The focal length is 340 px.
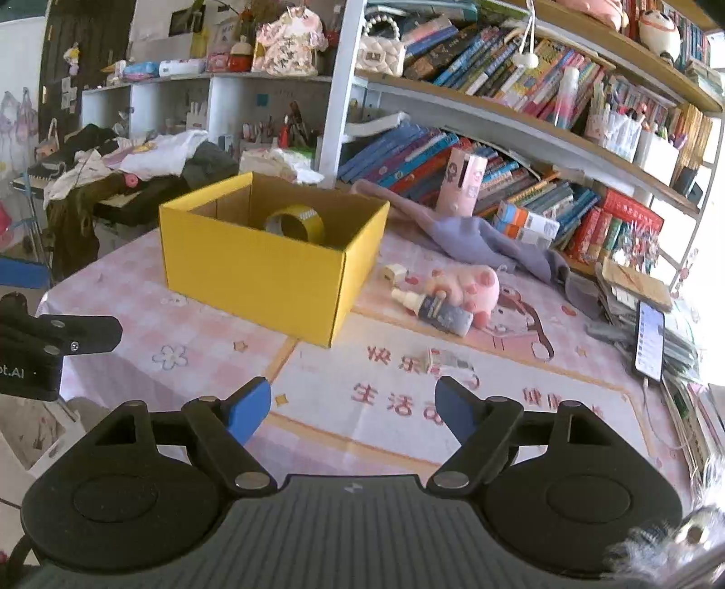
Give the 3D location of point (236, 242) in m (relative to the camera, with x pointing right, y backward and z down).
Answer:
(-0.120, -0.332, -0.062)

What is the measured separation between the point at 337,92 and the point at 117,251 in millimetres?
544

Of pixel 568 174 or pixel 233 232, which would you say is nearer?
pixel 233 232

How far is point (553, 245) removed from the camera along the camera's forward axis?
727mm

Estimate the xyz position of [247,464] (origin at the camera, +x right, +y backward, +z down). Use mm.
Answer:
(-21, -60, 33)

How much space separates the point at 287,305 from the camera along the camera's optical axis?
1.168ft

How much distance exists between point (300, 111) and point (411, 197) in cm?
47.9

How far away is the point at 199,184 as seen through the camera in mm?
722

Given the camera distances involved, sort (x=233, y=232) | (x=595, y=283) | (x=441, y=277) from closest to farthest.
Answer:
(x=233, y=232), (x=441, y=277), (x=595, y=283)

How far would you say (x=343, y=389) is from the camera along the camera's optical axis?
0.328 metres

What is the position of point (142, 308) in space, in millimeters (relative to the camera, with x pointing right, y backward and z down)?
(-262, -364, 7)

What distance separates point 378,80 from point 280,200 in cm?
40.0

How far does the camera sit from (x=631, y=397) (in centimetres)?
37.3

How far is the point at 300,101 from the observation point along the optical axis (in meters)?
0.921

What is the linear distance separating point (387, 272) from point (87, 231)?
690 mm

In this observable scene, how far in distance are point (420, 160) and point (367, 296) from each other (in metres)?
0.442

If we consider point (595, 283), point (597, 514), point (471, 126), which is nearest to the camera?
point (597, 514)

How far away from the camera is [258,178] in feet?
1.687

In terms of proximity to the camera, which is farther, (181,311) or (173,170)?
(173,170)

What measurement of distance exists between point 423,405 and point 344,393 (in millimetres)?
81

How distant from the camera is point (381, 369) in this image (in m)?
0.361

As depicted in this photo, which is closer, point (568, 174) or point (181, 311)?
point (181, 311)

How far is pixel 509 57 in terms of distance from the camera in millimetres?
550
